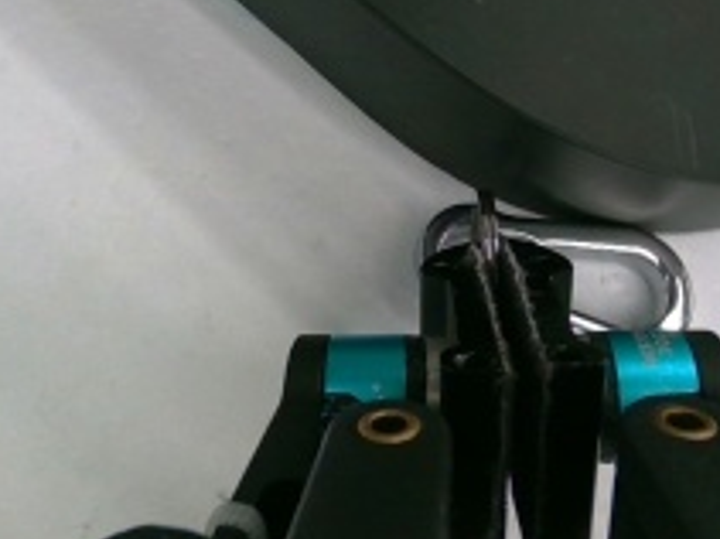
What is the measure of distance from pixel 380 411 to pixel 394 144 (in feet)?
0.228

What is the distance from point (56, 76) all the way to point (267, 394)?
0.064 metres

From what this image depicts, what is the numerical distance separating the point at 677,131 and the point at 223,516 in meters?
0.111

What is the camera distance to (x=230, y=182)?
127 millimetres

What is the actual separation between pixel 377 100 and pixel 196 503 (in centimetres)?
7.1

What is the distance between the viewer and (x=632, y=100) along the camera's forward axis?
13.8 cm

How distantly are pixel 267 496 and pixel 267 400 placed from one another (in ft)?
0.150

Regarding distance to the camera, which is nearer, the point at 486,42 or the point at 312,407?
the point at 312,407

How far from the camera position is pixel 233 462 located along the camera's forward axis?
11.7cm

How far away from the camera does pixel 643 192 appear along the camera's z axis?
0.110 metres

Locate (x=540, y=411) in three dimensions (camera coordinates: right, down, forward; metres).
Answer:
(0.019, 0.015, 0.078)

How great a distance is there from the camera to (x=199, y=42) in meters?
0.131

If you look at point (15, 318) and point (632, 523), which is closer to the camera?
point (632, 523)

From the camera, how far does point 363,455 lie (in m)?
0.065

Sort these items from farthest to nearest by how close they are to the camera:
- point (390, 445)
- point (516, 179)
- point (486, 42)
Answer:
1. point (486, 42)
2. point (516, 179)
3. point (390, 445)

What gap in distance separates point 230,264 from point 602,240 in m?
0.060

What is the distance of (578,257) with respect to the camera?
0.116m

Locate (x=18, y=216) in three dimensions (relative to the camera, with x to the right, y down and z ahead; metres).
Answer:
(-0.054, -0.008, 0.122)

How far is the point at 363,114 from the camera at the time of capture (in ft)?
0.434

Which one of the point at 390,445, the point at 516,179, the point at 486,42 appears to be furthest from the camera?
the point at 486,42

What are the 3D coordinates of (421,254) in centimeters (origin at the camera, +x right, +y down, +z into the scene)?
(1.1, -0.3, 12.8)

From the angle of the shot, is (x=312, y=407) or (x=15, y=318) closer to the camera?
(x=312, y=407)

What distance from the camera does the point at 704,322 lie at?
0.131 m
